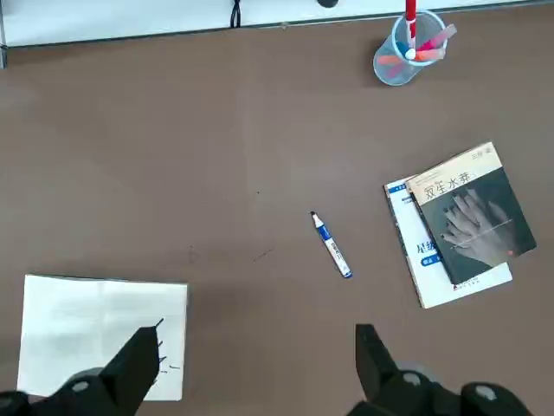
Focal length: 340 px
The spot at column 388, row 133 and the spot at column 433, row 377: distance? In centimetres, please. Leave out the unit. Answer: 46.0
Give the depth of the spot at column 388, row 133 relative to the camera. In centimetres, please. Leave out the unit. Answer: 62.2
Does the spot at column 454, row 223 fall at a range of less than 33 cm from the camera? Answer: no
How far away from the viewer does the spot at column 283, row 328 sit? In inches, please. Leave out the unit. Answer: 24.2
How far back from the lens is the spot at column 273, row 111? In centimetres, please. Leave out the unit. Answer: 61.8
